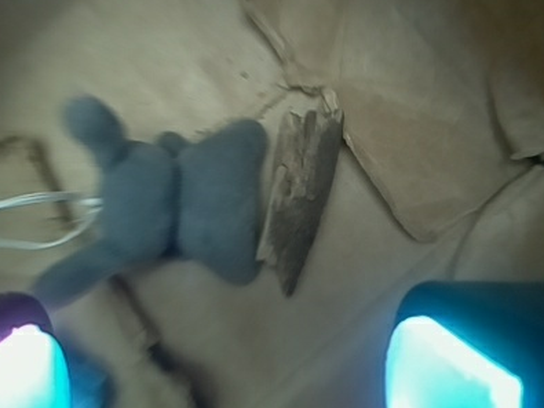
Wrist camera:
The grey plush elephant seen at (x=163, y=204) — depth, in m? 0.144 m.
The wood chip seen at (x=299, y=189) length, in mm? 76 mm.
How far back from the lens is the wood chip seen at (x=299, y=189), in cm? 16.4 cm.
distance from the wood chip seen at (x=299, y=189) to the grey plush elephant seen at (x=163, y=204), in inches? 2.0 in.
